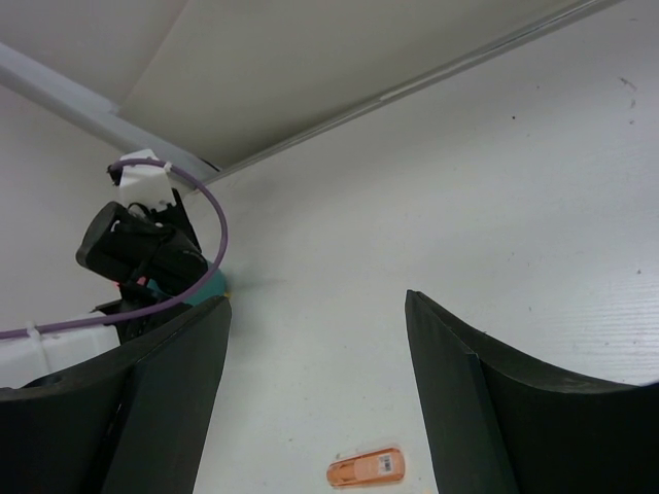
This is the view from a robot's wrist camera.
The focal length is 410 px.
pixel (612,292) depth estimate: 32.8cm
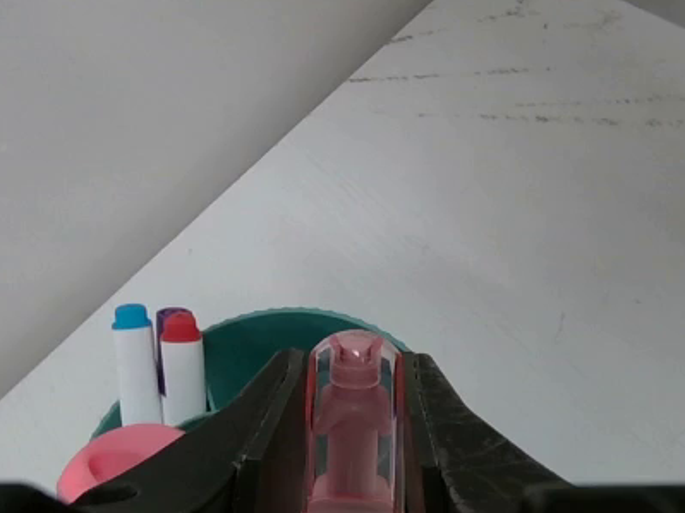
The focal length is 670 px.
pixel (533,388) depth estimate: 28.3cm
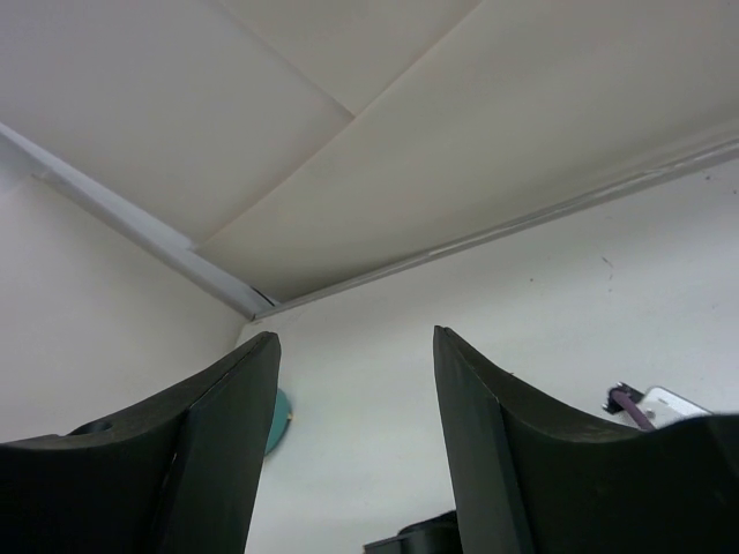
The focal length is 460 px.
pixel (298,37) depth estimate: 59.6cm
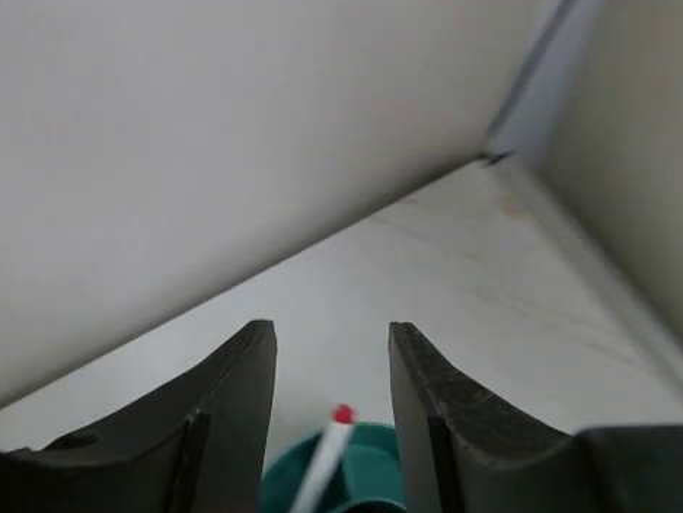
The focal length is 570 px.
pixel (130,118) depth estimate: 30.0cm
